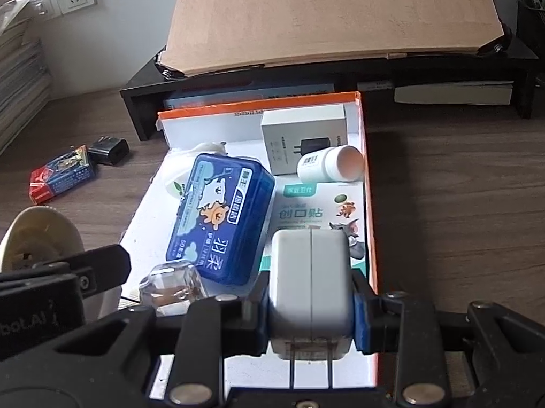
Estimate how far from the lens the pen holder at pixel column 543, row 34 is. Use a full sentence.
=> The z-distance from the camera to the pen holder at pixel column 543, row 34 is 471 millimeters.
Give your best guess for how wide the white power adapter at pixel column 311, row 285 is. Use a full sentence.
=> The true width of the white power adapter at pixel column 311, row 285 is 25 millimeters.
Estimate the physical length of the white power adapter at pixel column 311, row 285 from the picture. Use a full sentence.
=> End to end, the white power adapter at pixel column 311, row 285 spans about 42 millimeters.
